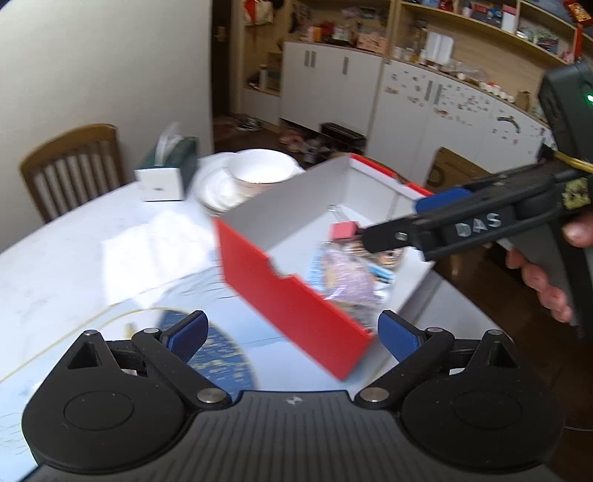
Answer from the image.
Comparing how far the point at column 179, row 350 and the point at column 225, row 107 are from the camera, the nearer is the point at column 179, row 350.
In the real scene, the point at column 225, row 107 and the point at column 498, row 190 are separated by three hundred thirty-four centimetres, point to point.
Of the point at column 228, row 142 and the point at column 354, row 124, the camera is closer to the point at column 354, row 124.
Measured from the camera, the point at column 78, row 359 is seven centimetres away.
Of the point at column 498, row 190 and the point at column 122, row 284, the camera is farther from the point at column 122, row 284.
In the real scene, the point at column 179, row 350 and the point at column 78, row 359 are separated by four centimetres, point to point.
